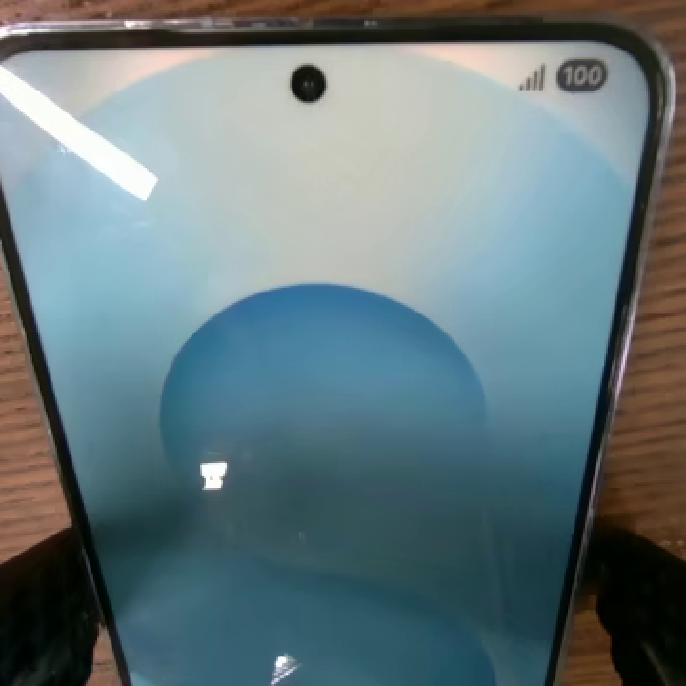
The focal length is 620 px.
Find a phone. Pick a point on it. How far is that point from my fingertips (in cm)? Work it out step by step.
Where the fingertips would meet: pixel (355, 563), depth: about 9.5 cm
Phone: pixel (319, 206), depth: about 6.9 cm
Forward = object depth - fingertip depth = 6.9 - 9.5 = -2.6 cm
Right of the fingertips: about -0.4 cm
Down from the fingertips: about -4.9 cm
Total distance = sqrt(forward^2 + right^2 + down^2) = sqrt((-2.6)^2 + (-0.4)^2 + (-4.9)^2) = 5.6 cm
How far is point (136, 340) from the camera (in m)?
0.076
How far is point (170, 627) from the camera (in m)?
0.095
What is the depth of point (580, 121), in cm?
6.6
